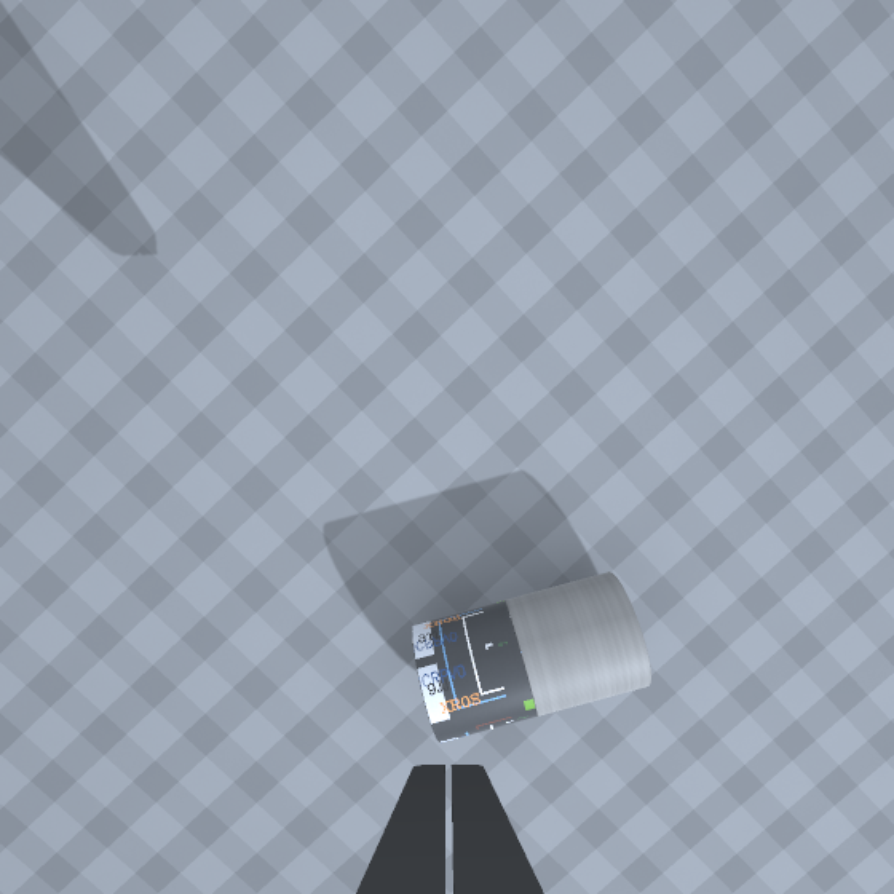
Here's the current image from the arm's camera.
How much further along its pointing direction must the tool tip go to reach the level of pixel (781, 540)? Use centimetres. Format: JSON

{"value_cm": 9.0}

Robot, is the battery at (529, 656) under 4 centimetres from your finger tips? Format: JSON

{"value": false}

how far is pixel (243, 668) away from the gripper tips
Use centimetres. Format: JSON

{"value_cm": 10.9}

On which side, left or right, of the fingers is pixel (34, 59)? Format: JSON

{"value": "left"}

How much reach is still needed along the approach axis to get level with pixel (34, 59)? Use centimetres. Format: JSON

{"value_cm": 8.5}

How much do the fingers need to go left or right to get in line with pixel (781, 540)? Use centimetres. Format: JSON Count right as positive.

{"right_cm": 10.6}

